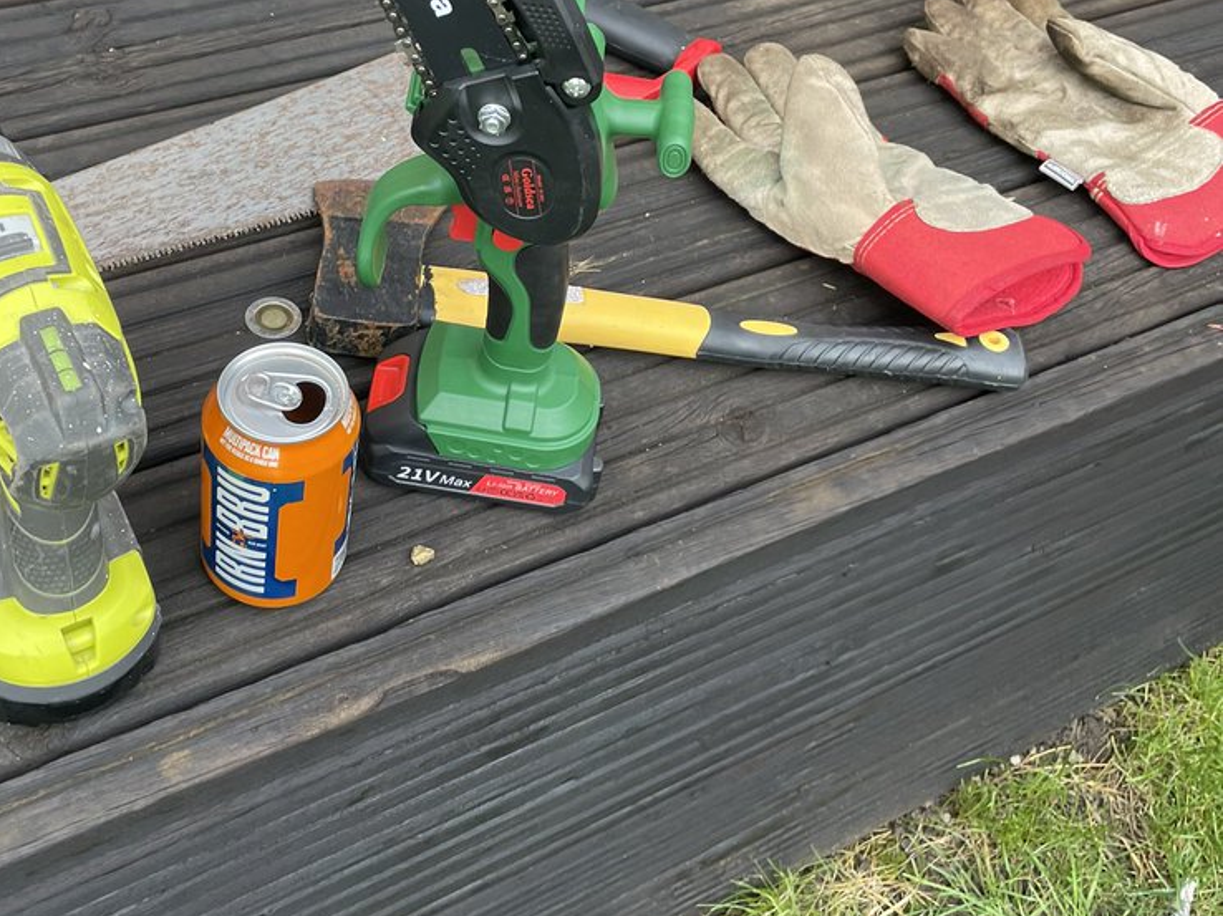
the irn-bru can seen at x=277, y=474 width across:
62 mm
depth at the irn-bru can seen at x=277, y=474:
880 mm
the irn-bru can seen at x=277, y=474 span:
111 mm
line length the cordless drill seen at x=19, y=408 to the work glove seen at x=874, y=194:
511 mm
